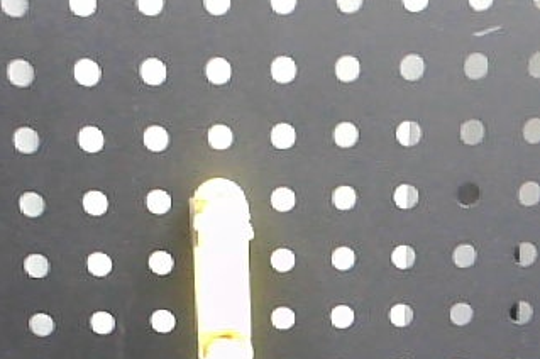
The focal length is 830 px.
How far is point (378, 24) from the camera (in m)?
0.20
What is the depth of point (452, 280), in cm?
22.0
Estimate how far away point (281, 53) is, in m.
0.20
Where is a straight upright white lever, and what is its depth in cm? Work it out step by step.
Position in the image: (225, 290)
Edges: (195, 293), (249, 291)
Apparent size = √((249 - 195)² + (293 - 291)²) = 54 px
Actual size ≈ 1.3 cm
Depth = focal length × actual size / apparent size = 830 × 1.3 / 54 = 20.0 cm
